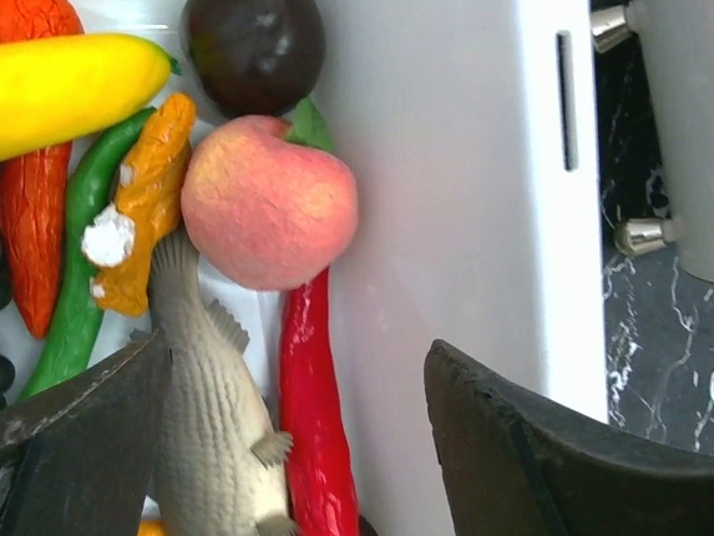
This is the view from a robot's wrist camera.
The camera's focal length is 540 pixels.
1. Is it more than 12 in from the camera to the peach at (266, 200)?
no
2. Which is nearest the camera out of the point at (627, 30) and the red chilli at (313, 405)?
the red chilli at (313, 405)
3. Estimate the distance from the camera to the grey fish at (213, 468).
9.0 in
4. What is the depth value of the point at (436, 231)?
7.5 in
